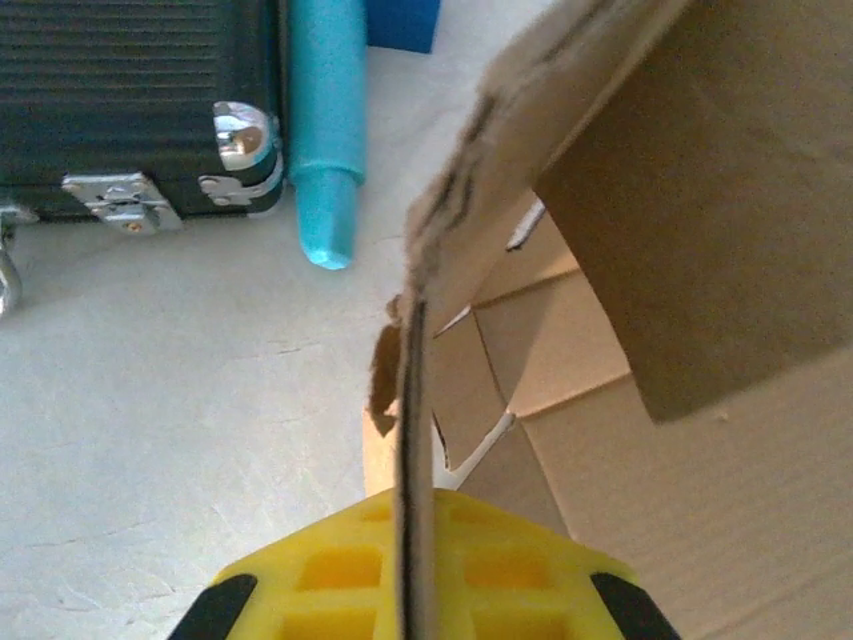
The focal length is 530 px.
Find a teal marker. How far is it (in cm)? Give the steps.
Location: (327, 134)
Opposite edges: (289, 135), (367, 135)
Span in pixels = 367 - 289 = 78 px
Actual span ≈ 3.1 cm
Distance from the camera = focal length · actual span / span in pixels = 530 · 3.1 / 78 = 21.1 cm
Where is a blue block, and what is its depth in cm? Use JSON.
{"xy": [401, 23], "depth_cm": 23.0}
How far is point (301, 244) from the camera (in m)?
0.205
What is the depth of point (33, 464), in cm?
19.2
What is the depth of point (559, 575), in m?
0.063
